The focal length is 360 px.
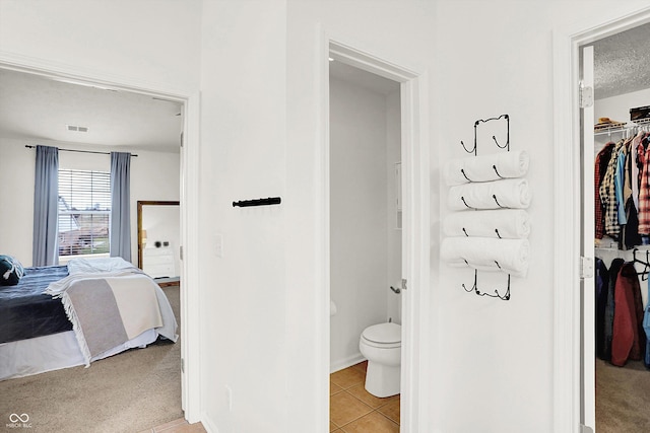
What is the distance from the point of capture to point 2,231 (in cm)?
543

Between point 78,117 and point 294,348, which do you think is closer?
point 294,348

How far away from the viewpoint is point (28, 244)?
5621mm

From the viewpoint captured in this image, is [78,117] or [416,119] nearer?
[416,119]

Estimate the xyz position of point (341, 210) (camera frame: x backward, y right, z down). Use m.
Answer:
(-3.01, 0.14, -0.05)

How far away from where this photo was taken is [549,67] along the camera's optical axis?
1489mm

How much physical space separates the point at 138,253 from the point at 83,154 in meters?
1.93

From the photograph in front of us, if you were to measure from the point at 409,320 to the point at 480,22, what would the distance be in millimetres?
1527

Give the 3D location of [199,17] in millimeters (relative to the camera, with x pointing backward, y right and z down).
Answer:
(-2162, -762, -1210)

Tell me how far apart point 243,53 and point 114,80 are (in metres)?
0.74

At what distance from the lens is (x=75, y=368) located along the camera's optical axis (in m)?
3.13

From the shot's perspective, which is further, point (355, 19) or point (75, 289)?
point (75, 289)

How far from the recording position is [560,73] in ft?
4.74

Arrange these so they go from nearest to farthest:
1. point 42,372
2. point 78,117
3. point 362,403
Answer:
point 362,403 < point 42,372 < point 78,117

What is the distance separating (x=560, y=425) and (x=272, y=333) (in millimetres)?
1227

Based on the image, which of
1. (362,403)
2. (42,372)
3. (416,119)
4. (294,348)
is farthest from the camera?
(42,372)

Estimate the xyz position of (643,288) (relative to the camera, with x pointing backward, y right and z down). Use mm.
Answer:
(-3127, 2798, 634)

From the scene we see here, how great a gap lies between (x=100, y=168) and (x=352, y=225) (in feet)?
17.6

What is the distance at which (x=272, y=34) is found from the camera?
1425 millimetres

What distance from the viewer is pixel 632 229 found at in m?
2.78

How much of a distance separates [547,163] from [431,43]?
0.89 meters

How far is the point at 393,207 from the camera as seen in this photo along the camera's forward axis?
10.8 ft

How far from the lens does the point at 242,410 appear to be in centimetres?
170
